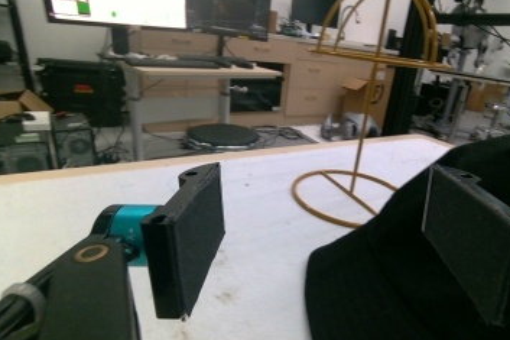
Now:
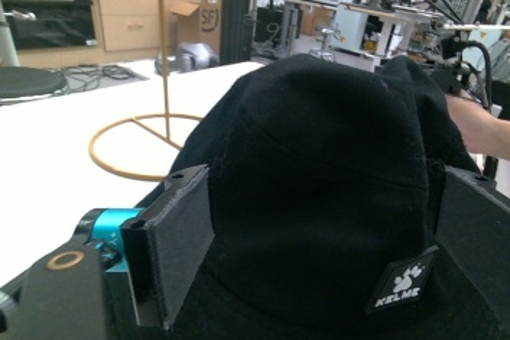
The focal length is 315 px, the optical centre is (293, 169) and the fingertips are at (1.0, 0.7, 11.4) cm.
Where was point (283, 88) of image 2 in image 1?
[503, 161]
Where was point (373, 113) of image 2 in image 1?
out of view
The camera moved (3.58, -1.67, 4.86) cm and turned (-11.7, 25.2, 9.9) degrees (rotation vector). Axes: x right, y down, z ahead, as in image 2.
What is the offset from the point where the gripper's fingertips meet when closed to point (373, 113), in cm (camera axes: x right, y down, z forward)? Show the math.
Match in image 1: out of view, so can't triangulate
Depth by eye ≈ 14.6 cm
Right of the camera = (x - centre x) · depth / focal length = (373 - 293) · 14.6 / 315 = 3.7 cm
Down from the camera = (y - centre y) · depth / focal length = (113 - 169) · 14.6 / 315 = -2.6 cm
From the fingertips = (right, down, depth) - fingertips = (3.7, -2.6, 14.6) - (1.0, 0.7, 11.4) = (2.7, -3.3, 3.2) cm
Between the fingers? no
